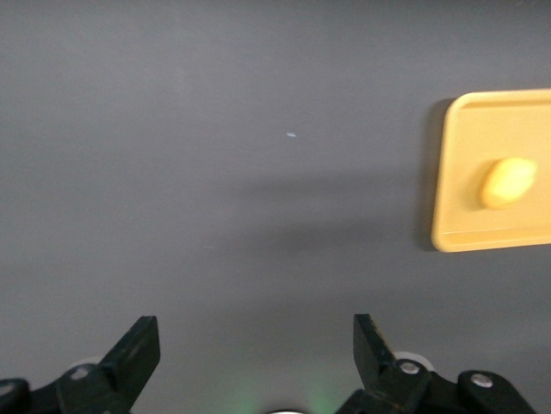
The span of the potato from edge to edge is 0.064 metres.
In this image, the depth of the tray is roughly 0.552 metres.
